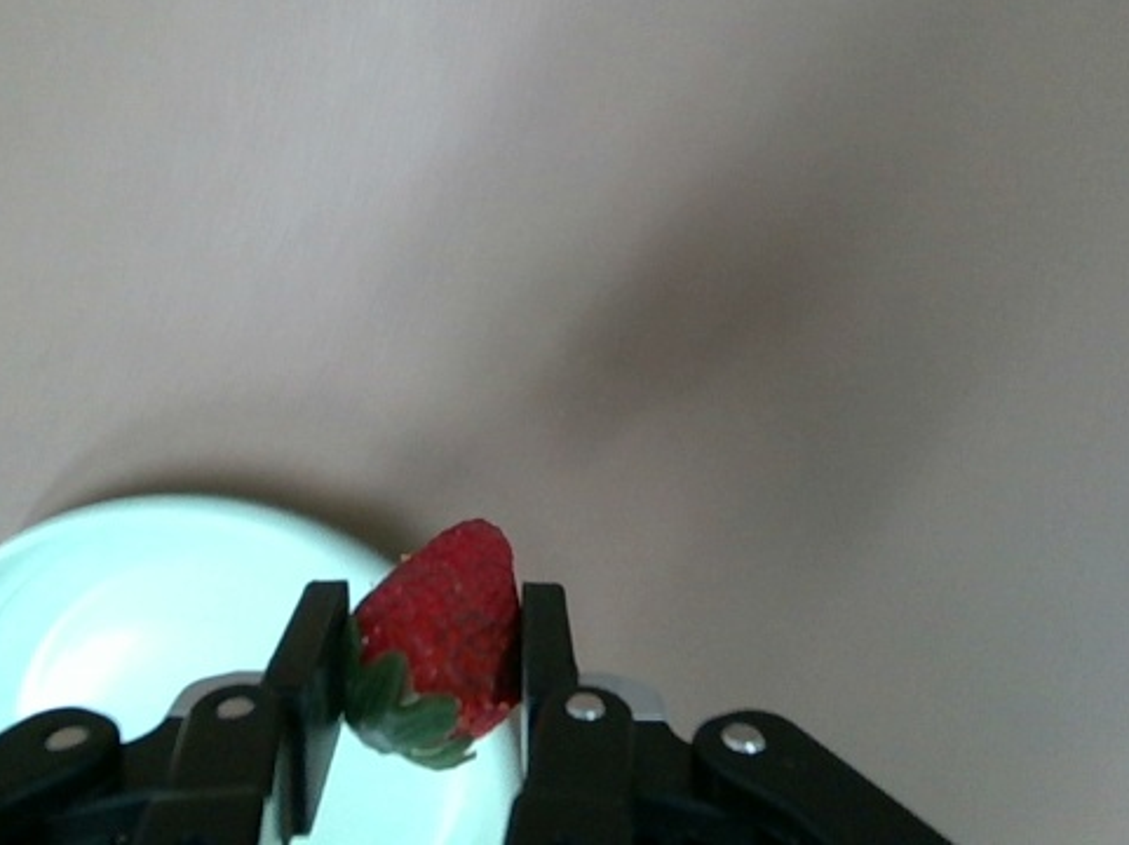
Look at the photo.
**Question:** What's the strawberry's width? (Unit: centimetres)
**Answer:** 2.7 centimeters

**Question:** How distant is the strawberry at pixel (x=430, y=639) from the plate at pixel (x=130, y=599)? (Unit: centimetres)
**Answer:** 19.0 centimeters

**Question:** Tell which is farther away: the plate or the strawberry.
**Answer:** the plate

